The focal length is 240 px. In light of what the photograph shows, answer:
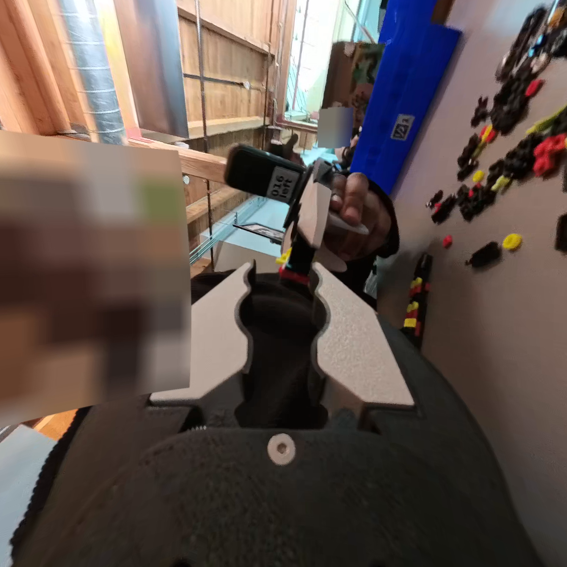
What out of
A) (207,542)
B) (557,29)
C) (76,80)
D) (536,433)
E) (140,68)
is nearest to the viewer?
(207,542)

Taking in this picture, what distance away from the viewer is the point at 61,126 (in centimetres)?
206.8

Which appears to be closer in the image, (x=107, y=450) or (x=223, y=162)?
(x=107, y=450)

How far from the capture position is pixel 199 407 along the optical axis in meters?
0.062

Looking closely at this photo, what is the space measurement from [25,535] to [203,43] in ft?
16.250

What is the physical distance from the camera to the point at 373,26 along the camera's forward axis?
427.2 centimetres

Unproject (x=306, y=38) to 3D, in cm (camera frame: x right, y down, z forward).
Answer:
(48.2, -497.3, 486.9)

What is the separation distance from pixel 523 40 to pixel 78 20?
238.0 cm

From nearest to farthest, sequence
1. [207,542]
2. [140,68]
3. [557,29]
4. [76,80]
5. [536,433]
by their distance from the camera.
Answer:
[207,542] → [536,433] → [557,29] → [76,80] → [140,68]

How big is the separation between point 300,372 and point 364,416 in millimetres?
239

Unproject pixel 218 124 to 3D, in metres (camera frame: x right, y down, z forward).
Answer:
(-1.053, -2.574, 3.880)

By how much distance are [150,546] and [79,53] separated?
2.481 metres

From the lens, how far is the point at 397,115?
447 mm

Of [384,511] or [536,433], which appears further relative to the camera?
[536,433]

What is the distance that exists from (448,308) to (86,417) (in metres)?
0.202

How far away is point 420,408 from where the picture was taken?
6.1 cm

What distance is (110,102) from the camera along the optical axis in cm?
174.8

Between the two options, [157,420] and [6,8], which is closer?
[157,420]

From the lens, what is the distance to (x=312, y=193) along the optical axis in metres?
0.181

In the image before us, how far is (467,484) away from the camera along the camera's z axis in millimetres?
48

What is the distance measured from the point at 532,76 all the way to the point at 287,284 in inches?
13.40

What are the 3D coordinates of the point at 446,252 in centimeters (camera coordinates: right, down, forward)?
(13.7, -2.6, 20.0)

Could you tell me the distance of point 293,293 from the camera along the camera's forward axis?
411 mm
